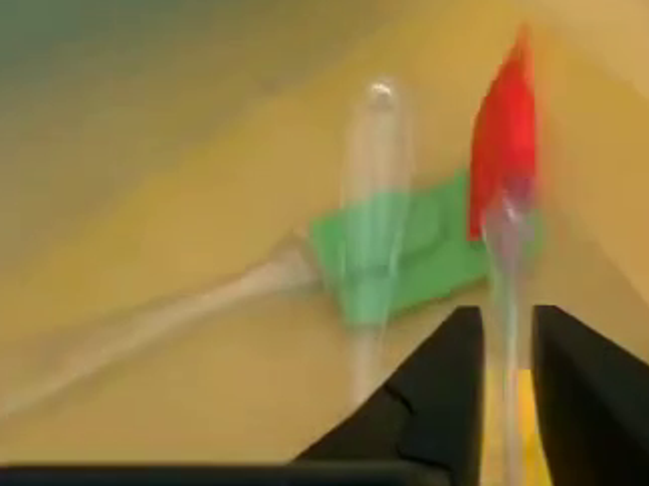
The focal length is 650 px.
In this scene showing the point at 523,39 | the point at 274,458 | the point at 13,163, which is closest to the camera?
the point at 274,458

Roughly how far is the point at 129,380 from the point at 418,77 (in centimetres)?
12.2

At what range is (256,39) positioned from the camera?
0.19 m

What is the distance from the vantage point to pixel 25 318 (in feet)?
0.59

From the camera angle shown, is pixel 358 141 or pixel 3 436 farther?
pixel 358 141

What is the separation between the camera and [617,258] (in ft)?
0.56

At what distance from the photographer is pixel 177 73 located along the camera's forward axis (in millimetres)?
184

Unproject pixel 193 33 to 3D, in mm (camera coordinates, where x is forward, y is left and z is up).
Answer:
(178, 33, 55)

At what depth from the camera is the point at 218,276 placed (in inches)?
7.12

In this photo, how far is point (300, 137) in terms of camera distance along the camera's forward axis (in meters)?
0.20

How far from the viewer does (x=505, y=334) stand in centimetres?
15.8

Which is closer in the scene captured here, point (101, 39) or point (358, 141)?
point (101, 39)

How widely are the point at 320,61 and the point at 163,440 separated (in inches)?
4.78

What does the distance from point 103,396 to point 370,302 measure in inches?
2.67

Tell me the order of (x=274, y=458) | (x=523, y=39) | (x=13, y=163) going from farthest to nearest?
(x=523, y=39)
(x=13, y=163)
(x=274, y=458)

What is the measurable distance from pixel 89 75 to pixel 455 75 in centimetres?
10.6

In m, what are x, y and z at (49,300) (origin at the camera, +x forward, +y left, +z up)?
(0.183, 0.069, -0.015)

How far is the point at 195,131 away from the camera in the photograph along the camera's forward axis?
20.1 cm

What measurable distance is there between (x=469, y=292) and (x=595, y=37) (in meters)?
0.11

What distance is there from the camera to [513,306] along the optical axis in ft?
0.54

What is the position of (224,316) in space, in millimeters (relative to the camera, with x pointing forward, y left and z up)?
(175, 25, -19)

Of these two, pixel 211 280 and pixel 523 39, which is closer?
pixel 211 280

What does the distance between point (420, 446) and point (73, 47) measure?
5.31 inches
